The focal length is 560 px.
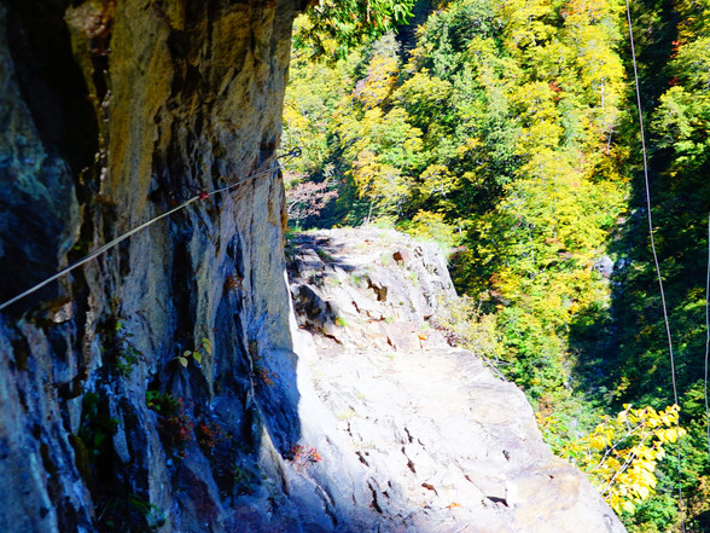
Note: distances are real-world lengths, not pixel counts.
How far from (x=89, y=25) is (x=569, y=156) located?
71.0ft

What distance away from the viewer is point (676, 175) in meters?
20.9

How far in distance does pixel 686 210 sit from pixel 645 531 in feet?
37.1

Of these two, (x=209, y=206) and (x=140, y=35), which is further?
(x=209, y=206)

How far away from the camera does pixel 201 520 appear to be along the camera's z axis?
4.41 m

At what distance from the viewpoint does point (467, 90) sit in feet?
70.2

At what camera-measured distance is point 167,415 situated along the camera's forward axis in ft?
14.8

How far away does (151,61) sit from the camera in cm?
324

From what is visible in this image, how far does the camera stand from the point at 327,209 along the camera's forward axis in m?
25.1

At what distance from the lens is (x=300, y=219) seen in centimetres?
2653

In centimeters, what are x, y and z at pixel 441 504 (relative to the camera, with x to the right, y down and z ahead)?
(98, 261, 640)

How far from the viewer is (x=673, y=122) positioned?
2010 cm

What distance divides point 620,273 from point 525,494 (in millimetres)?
15489

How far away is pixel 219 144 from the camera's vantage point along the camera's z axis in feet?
15.4

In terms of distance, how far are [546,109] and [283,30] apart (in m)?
18.2

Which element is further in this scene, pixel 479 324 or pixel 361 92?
pixel 361 92

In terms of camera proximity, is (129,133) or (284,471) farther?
(284,471)

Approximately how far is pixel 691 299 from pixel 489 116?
9254mm

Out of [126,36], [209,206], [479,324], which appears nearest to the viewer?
[126,36]

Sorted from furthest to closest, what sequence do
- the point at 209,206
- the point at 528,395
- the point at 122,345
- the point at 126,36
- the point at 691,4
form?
the point at 691,4, the point at 528,395, the point at 209,206, the point at 122,345, the point at 126,36

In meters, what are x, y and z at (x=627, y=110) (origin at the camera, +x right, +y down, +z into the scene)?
(11.93, -6.81, 23.10)

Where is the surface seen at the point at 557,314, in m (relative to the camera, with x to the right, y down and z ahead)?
(6.87, 1.59, 18.63)

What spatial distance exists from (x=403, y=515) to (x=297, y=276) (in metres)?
4.60
